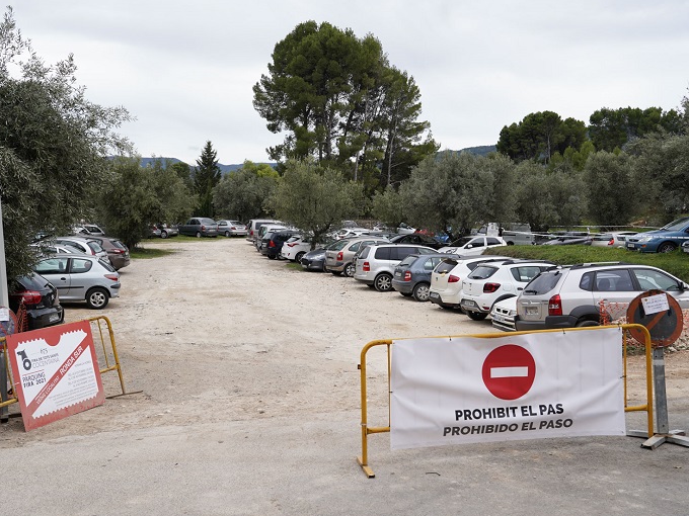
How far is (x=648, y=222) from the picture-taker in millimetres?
45865

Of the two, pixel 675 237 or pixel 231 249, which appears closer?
pixel 675 237

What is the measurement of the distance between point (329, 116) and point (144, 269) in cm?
2993

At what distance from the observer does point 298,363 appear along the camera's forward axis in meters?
11.6

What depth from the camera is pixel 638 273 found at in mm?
12255

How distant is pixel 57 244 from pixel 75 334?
15.4m

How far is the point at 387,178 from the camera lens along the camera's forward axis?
2438 inches

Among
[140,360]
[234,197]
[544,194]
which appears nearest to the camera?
[140,360]

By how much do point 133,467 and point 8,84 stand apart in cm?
708

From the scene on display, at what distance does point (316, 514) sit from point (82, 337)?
16.1ft

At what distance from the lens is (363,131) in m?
59.2

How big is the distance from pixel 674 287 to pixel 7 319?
11.0 m

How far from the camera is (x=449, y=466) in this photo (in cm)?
605

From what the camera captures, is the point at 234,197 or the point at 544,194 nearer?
the point at 544,194

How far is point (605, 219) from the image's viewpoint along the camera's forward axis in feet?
147

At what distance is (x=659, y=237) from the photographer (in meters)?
26.9

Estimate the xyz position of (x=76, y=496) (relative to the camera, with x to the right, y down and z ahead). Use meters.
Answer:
(-2.15, 1.91, 5.42)

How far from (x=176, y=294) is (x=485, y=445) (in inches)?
649

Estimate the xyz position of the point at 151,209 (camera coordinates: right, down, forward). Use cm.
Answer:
(-1132, -282, 3973)

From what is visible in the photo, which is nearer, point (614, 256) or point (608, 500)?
point (608, 500)

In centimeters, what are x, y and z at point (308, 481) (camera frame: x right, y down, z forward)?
(-30, 188, 575)

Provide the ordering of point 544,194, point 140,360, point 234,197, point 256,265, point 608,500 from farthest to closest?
point 234,197, point 544,194, point 256,265, point 140,360, point 608,500

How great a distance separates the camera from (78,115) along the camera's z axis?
37.5 feet
